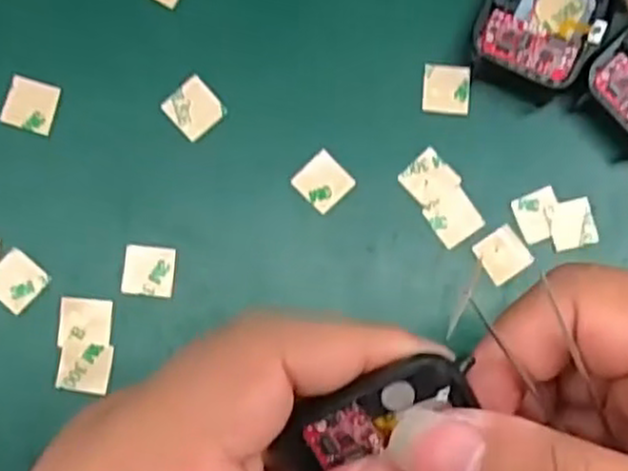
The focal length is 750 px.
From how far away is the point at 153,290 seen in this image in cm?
23.9

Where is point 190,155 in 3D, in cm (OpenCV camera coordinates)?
(-3.9, -2.5, 24.7)

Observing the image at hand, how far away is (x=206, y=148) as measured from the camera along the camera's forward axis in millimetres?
248

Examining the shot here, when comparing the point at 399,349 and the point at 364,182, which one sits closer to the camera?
the point at 399,349

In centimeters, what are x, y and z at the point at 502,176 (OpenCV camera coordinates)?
(6.2, -1.9, 24.7)

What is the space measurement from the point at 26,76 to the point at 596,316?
189 mm

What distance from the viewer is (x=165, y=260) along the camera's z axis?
241 millimetres

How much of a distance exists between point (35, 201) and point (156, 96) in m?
0.05

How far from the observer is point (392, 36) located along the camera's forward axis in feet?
0.84

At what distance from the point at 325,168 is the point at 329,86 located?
0.03 m

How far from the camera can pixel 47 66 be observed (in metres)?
0.25

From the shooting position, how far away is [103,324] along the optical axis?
9.37 inches

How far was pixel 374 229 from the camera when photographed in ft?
0.80

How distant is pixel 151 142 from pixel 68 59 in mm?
37

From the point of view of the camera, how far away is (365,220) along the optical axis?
245 millimetres

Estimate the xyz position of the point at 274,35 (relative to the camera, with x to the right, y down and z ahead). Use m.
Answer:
(-0.012, -0.063, 0.252)

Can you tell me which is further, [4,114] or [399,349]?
[4,114]

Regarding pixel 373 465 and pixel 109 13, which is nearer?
pixel 373 465

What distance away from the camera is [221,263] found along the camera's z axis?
0.24 m

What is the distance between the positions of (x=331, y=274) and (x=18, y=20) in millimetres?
127

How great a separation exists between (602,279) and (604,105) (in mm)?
99
